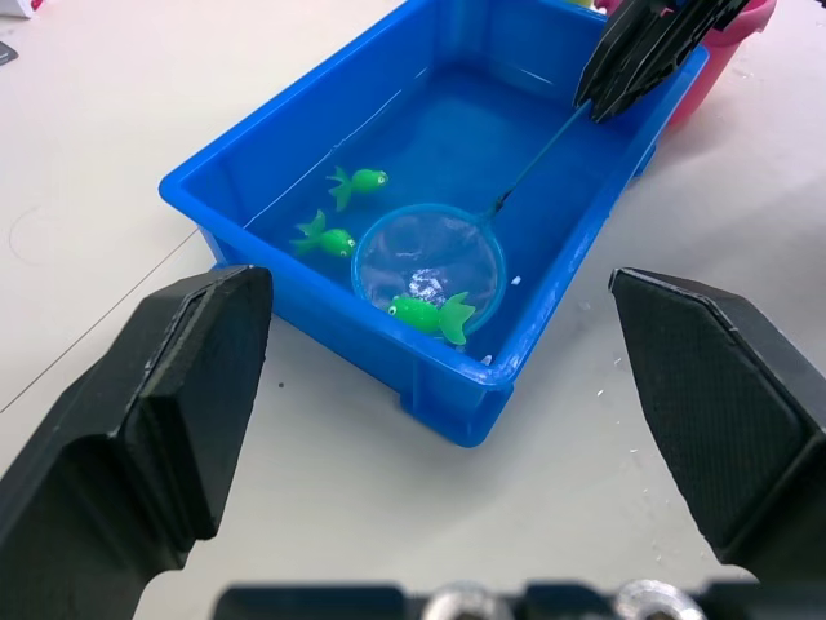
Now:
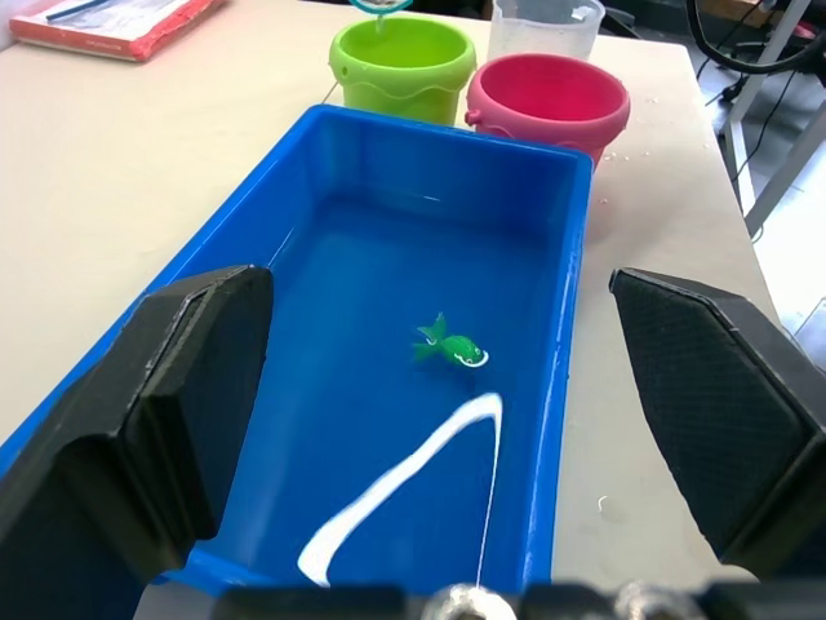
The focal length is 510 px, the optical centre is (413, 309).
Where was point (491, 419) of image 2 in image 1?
hidden
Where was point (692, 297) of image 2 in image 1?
on the gripper
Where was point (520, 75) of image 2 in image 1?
out of view
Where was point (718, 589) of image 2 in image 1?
on the gripper
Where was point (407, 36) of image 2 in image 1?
out of view
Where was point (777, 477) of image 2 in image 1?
on the gripper
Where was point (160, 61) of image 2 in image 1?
out of view
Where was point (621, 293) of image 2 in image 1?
on the gripper
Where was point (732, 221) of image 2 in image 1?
out of view
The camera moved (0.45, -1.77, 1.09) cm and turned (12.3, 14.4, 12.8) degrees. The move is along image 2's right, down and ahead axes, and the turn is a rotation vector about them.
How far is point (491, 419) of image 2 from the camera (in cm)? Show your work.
Match in image 1: hidden, so can't triangulate
Depth ≈ 25.9 cm
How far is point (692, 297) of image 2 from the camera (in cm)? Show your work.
Match in image 1: it moves with the camera, so can't triangulate
Depth ≈ 7.6 cm
